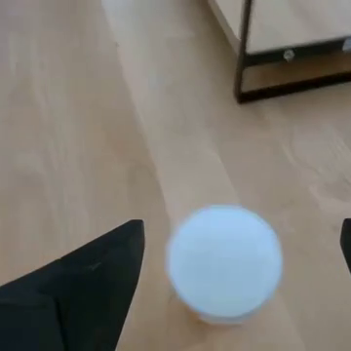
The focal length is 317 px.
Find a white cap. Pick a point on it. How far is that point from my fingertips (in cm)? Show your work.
Where the fingertips would meet: pixel (242, 230), depth ≈ 10.9 cm
White cap: pixel (223, 261), depth ≈ 12.0 cm
Forward = object depth - fingertip depth = 12.0 - 10.9 = 1.1 cm
Right of the fingertips ≈ -0.6 cm
Down from the fingertips ≈ 1.4 cm
Total distance = √(forward² + right² + down²) = √(1.1² + (-0.6)² + 1.4²) = 1.9 cm
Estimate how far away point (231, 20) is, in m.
0.238
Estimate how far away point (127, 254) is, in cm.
8.9
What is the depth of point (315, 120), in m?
0.247
